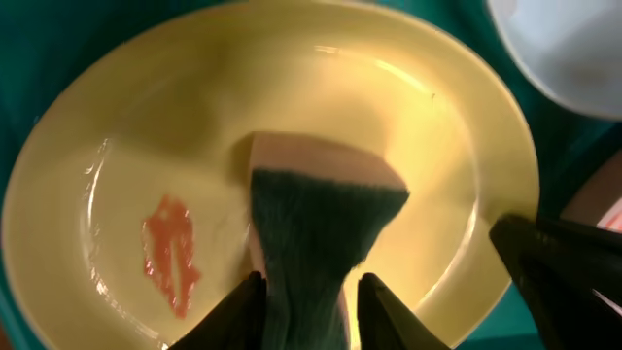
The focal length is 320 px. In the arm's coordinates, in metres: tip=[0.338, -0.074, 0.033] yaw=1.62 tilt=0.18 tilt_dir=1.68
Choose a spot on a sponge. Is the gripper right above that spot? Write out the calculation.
Sponge: at (311, 224)
Spot straight below the gripper: (308, 283)
Error right in the picture ≈ 0.002 m
Error up in the picture ≈ 0.019 m
Picture right, in the arm's axes = (cos(yaw), sin(yaw)) = (cos(1.62), sin(1.62)) = (-0.049, 0.999)
Picture up, in the arm's axes = (-sin(yaw), cos(yaw)) = (-0.999, -0.049)
Move = error right × picture right + error up × picture up = 0.002 × (-0.049, 0.999) + 0.019 × (-0.999, -0.049) = (-0.019, 0.001) m
New position = tip + move = (0.338, -0.074) + (-0.019, 0.001) = (0.319, -0.073) m
Length of the move = √((-0.019)² + 0.001²) = 0.019 m
Lined up (within 0.02 m)? 0.019 < 0.02, so yes
